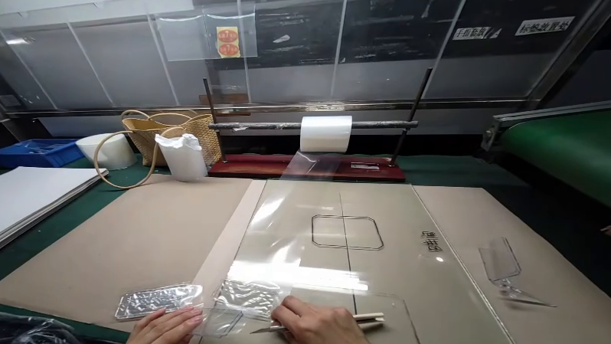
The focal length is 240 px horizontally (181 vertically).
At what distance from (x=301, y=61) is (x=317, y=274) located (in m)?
0.627

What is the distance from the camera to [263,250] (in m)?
0.384

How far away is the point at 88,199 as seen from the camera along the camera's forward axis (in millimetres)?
514

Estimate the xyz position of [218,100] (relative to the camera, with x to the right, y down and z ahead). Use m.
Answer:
(-0.251, -0.269, 0.719)

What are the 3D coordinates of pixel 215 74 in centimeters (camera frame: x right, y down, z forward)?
(-24.0, -33.4, 67.3)

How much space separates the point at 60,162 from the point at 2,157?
191mm

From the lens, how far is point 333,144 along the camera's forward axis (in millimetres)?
618

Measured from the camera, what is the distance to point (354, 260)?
0.384 metres

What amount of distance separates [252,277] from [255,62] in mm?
645

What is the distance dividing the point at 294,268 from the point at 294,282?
0.097 feet

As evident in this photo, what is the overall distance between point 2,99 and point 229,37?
32.20 inches

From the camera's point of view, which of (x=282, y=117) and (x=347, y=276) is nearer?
(x=347, y=276)

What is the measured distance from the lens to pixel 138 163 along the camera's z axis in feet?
2.385

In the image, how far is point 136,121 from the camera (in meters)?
0.680

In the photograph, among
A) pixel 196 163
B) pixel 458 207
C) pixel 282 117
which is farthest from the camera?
pixel 282 117

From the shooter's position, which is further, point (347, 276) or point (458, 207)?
point (458, 207)

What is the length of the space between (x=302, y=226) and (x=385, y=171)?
1.091ft

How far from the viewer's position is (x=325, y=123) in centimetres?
60.7

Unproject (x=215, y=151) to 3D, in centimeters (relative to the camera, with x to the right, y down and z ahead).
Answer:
(-25.9, -8.0, 68.6)

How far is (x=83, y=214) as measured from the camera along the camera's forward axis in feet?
1.483

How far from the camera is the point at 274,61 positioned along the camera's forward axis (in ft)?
2.143

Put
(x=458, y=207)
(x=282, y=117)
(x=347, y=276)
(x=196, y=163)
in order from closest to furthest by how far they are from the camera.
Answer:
(x=347, y=276), (x=458, y=207), (x=196, y=163), (x=282, y=117)
